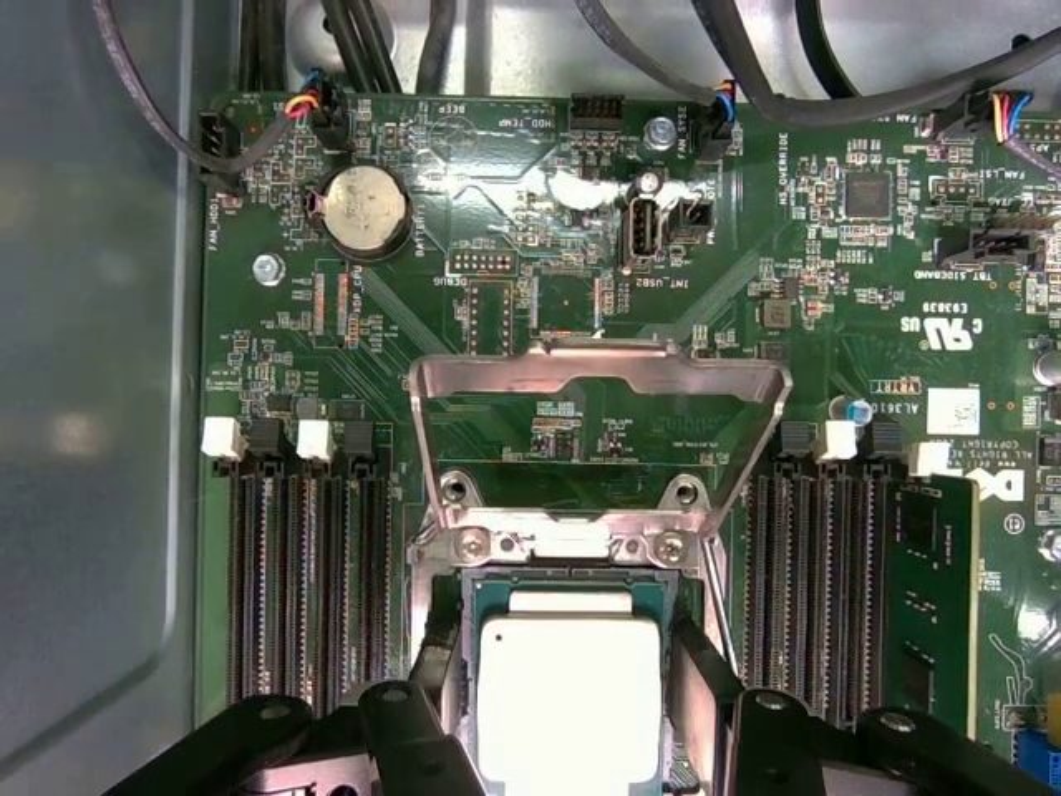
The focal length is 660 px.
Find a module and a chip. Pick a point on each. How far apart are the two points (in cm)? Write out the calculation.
Module: at (867, 269), depth ≈ 16.0 cm
Chip: at (867, 189), depth ≈ 16.0 cm
Offset across the image ≈ 2.0 cm
Depth offset = 16.0 − 16.0 = 0.0 cm
Straight-line distance = √(offset across the image² + depth offset²) = √(2.0² + 0.0²) = 2.0 cm
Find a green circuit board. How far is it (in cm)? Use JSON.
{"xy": [813, 272], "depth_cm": 16.0}
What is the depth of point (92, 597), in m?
0.124
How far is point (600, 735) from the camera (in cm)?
14.8
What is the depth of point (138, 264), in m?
0.137
